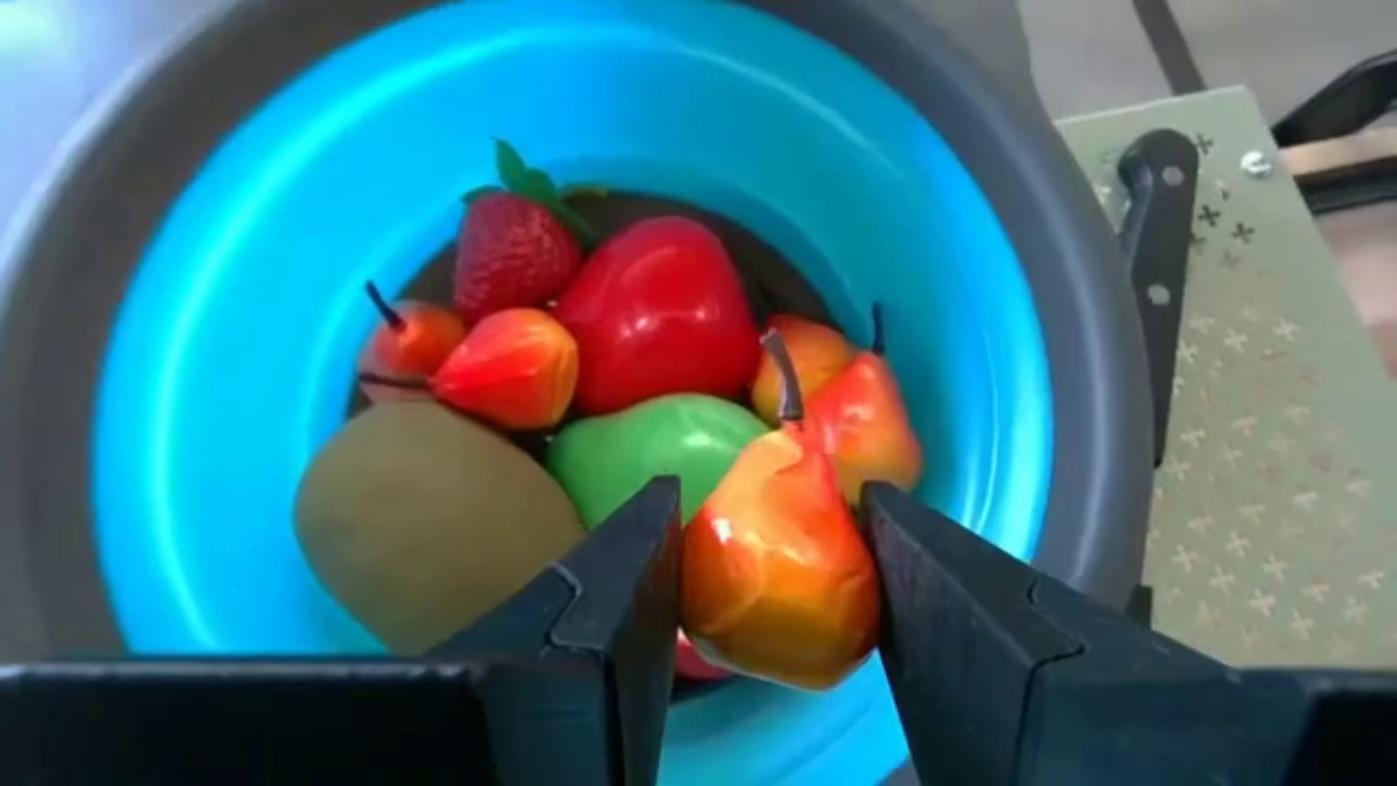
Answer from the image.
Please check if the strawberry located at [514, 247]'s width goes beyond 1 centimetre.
Yes.
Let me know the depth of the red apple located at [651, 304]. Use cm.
18.0 centimetres.
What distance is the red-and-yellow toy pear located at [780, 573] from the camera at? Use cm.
8.9 centimetres.
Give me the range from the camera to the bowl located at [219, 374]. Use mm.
145 millimetres.
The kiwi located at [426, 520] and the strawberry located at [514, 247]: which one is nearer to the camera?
The kiwi.
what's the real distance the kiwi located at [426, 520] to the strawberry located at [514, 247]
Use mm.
73 millimetres.
